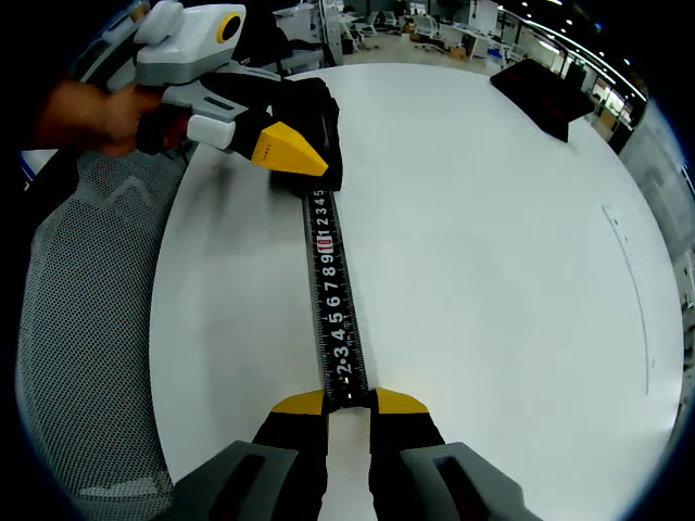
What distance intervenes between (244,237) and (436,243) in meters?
0.153

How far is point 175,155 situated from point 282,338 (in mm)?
305

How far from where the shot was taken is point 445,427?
4.48 inches

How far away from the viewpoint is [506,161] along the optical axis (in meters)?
0.191

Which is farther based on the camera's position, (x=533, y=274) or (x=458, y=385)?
(x=533, y=274)

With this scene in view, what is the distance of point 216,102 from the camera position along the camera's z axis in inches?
4.03

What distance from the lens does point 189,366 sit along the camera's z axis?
139mm

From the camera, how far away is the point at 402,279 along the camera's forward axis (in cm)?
15.2

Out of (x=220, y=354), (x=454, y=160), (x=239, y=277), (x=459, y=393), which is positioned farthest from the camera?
(x=454, y=160)

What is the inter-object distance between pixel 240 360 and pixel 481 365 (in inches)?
6.42

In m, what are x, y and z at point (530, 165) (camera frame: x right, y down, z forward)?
(0.219, -0.135, 0.189)

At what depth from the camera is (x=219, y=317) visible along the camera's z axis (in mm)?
152

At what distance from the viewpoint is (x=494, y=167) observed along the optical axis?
0.615 ft

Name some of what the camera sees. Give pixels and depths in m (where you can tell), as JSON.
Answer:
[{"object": "case", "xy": [316, 109], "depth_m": 0.137}, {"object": "grey mesh chair", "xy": [76, 327]}, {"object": "blade", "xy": [328, 287], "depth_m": 0.126}]

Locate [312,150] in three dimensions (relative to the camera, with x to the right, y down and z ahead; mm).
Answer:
(-25, -84, 135)

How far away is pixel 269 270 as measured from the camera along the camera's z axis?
163 millimetres

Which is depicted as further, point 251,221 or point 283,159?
point 251,221

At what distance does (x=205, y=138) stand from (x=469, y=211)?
206 mm
